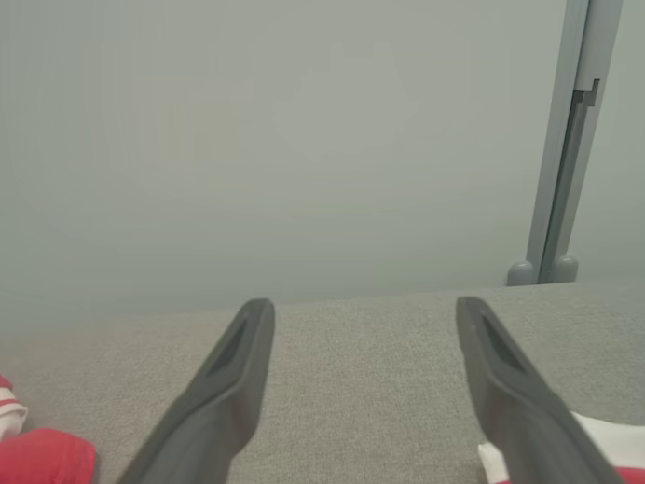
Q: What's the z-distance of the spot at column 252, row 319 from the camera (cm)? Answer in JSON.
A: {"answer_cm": 9.5}
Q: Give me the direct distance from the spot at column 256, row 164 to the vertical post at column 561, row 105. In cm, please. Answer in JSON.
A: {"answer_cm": 41.4}
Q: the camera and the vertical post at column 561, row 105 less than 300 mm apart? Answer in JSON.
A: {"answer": false}
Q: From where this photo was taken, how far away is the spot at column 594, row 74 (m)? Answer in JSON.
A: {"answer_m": 0.582}
